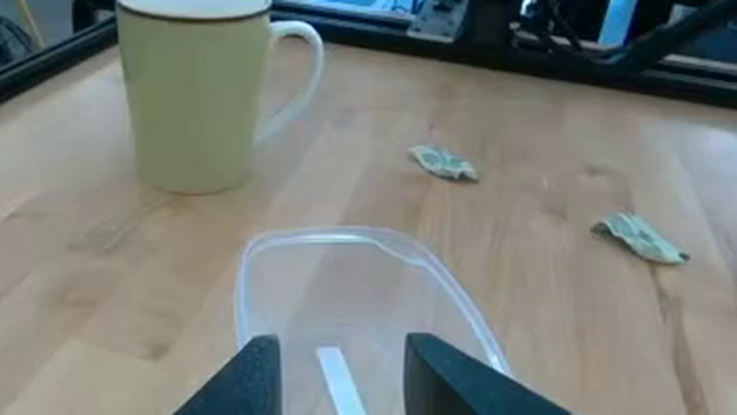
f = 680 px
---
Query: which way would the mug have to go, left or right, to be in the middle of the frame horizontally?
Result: right
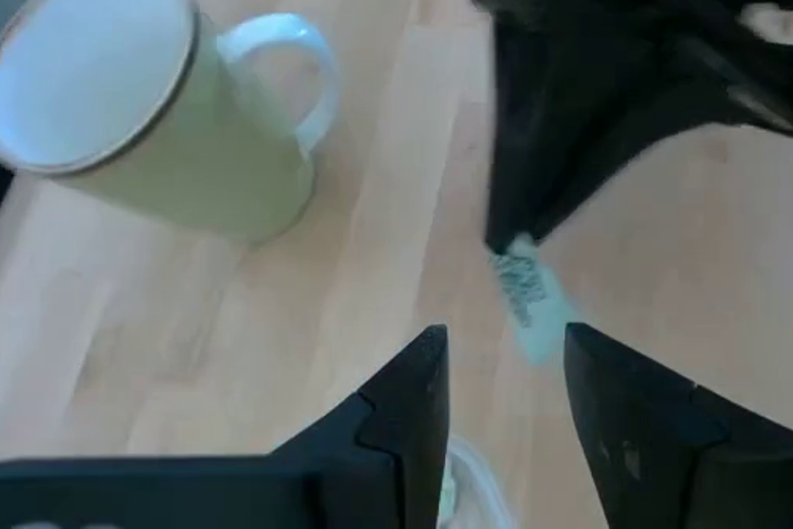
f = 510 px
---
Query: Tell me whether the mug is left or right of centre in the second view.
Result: left
